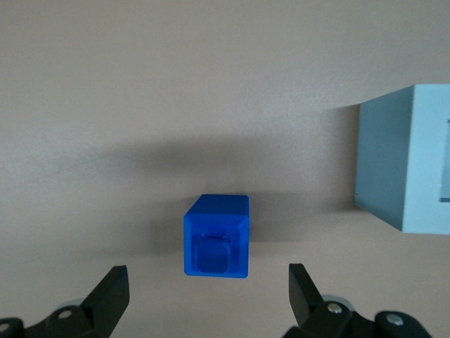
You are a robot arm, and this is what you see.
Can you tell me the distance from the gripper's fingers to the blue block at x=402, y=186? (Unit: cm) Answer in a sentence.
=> It measures 12.7 cm.
